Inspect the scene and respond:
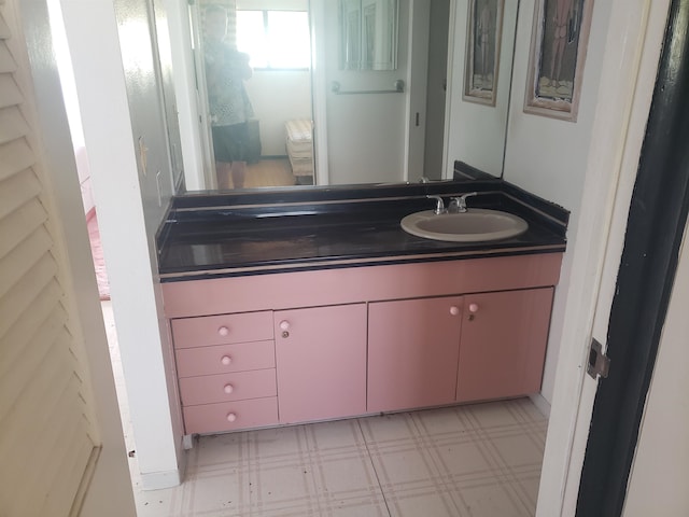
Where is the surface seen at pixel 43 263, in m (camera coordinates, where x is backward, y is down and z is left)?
(-0.63, 0.01, 0.35)

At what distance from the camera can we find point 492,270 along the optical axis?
201 centimetres

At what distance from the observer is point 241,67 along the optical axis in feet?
6.81

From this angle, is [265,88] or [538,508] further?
[265,88]

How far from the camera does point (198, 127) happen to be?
6.92 feet

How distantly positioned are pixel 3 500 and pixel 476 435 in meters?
1.91

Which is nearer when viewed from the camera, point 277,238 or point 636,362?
point 636,362

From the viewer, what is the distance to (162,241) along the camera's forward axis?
6.23 feet

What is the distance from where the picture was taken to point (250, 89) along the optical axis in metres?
2.10

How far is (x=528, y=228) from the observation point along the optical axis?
6.95 feet

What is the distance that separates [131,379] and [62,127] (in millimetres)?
1218

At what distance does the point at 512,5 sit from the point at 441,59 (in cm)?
34

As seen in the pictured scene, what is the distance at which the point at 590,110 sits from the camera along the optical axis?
5.89ft

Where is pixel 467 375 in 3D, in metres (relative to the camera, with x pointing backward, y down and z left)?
(-2.16, 0.46, -0.49)

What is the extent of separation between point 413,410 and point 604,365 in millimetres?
1502

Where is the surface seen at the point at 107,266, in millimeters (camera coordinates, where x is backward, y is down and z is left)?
(-1601, 24, 698)

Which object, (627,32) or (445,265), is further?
(445,265)

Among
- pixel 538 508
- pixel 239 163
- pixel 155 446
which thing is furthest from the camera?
pixel 239 163

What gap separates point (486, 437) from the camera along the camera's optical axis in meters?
2.14

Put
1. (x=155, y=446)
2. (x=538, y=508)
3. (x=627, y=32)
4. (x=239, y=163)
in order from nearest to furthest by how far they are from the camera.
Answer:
(x=627, y=32) < (x=538, y=508) < (x=155, y=446) < (x=239, y=163)

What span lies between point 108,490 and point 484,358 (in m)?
1.62

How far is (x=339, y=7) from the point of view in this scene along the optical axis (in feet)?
6.93

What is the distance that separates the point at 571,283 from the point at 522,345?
129 cm
